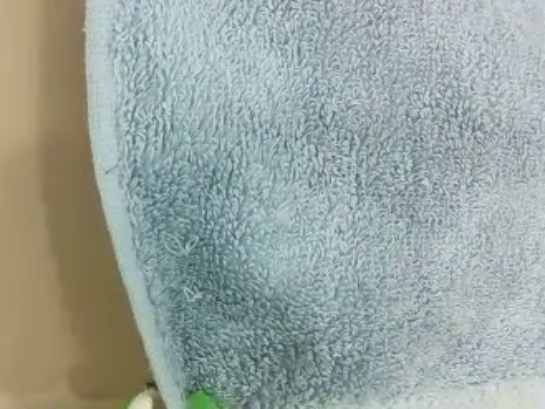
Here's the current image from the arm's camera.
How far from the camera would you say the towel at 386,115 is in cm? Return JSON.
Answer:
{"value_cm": 13.3}
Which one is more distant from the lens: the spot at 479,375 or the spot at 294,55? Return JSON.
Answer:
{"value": "spot at 479,375"}
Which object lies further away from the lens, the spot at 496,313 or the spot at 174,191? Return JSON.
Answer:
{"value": "spot at 496,313"}
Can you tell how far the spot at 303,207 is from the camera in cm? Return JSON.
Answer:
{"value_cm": 13.4}
